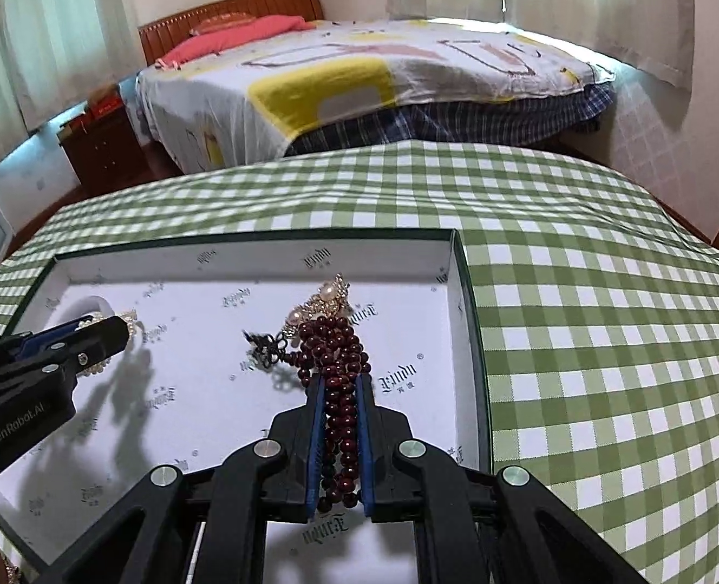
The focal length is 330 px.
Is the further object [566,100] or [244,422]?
[566,100]

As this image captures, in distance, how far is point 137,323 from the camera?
187mm

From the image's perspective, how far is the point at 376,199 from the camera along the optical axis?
24.6 centimetres

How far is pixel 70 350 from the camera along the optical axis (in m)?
0.10

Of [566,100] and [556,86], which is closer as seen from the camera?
[556,86]

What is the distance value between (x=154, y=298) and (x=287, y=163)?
21.4 centimetres

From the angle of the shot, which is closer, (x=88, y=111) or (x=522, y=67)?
(x=522, y=67)

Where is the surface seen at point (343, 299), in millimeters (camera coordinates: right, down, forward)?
(-8, 4, 171)

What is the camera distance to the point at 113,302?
7.98 inches

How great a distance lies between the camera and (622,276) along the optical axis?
184 mm

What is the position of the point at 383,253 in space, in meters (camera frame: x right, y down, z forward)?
(0.013, -0.021, 0.183)

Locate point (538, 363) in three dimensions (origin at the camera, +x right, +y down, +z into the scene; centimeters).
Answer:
(9.3, 3.6, 15.3)

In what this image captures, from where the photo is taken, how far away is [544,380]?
14.6 centimetres

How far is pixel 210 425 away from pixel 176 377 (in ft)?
0.12

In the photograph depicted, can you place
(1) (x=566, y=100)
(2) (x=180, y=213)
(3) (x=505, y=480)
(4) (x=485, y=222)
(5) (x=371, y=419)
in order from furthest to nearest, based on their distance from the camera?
(1) (x=566, y=100)
(2) (x=180, y=213)
(4) (x=485, y=222)
(5) (x=371, y=419)
(3) (x=505, y=480)

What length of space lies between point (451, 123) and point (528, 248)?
0.46 metres

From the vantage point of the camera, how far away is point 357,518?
0.366 feet

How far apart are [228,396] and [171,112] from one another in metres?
0.95

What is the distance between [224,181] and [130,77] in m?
2.12

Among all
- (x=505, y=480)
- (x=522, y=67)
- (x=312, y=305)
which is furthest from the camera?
(x=522, y=67)

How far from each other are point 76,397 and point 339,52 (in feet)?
2.06

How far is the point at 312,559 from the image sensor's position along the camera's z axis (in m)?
0.10

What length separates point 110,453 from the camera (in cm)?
12.7
